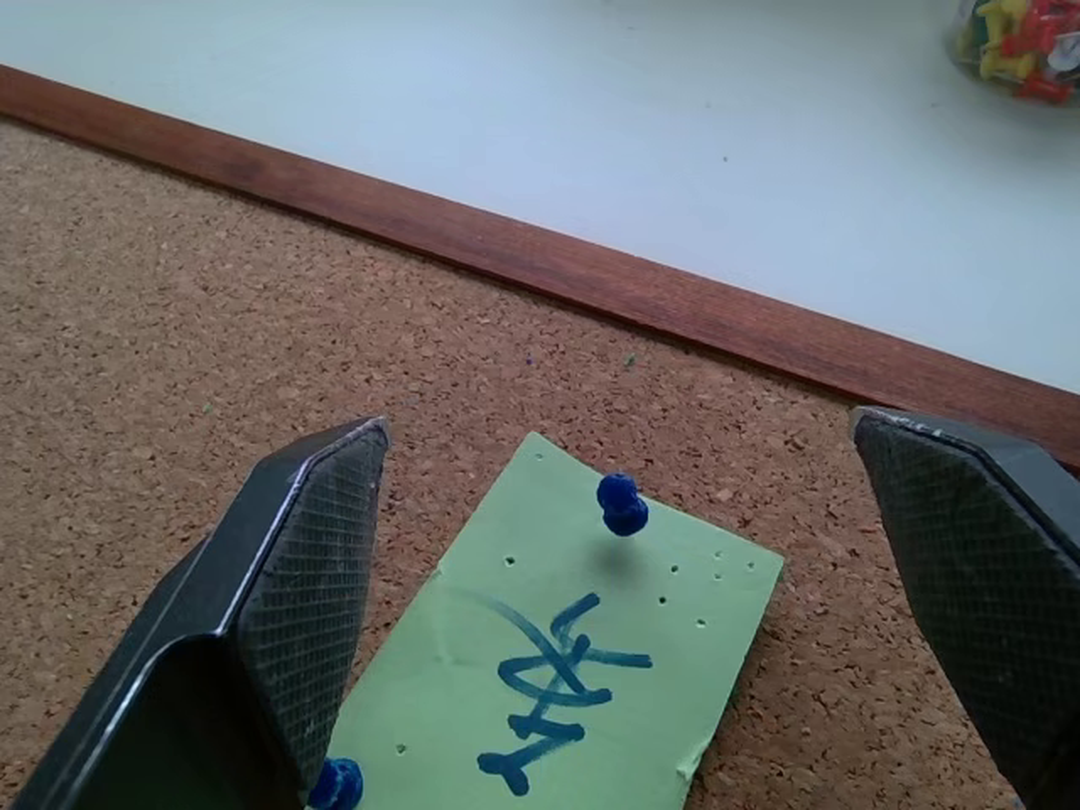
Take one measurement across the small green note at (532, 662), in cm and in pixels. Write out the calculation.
Real size ≈ 5.4 cm
Endpoints: (412, 602), (703, 748)
Size in pixels = √((703 − 412)² + (748 − 602)²) = 326 px
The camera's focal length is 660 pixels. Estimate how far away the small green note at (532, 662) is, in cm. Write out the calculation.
Depth = focal length × real size ÷ size in pixels = 660 × 5.4 ÷ 326 = 10.9 cm
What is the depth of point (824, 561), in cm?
12.1
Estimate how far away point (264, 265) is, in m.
0.16
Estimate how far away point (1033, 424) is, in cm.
13.3
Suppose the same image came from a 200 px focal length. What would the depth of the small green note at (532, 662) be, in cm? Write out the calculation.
Depth = focal length × real size ÷ size in pixels = 200 × 5.4 ÷ 326 = 3.3 cm
